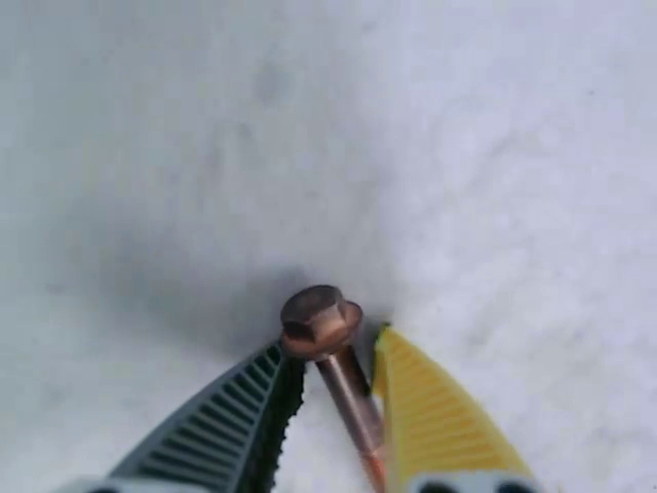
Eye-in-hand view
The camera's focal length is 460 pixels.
Is it the point at [498, 371] or the point at [52, 371] that's closer to the camera?
point at [52, 371]
Distance between the bolt at [325, 327] and the point at [589, 255] please
(Unit: millimeters)
81
depth of the point at [343, 91]
(Unit: millimeters)
107
what is distance of the bolt at [325, 327] to the camera
(Unit: millimeters)
105
